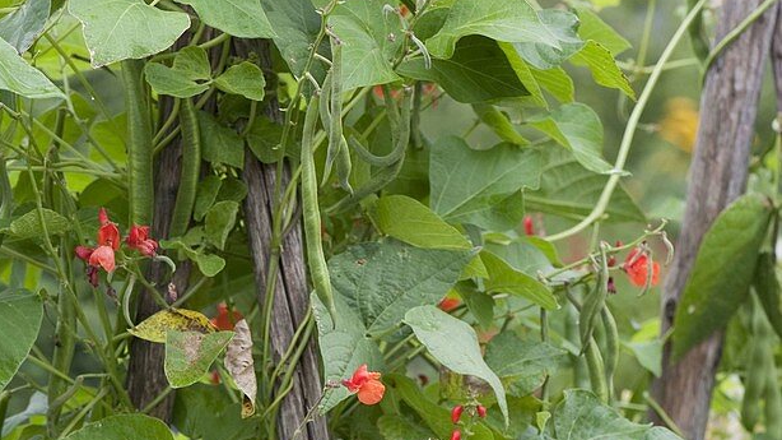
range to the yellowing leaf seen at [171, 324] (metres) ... 1.4
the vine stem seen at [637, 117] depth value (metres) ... 1.8
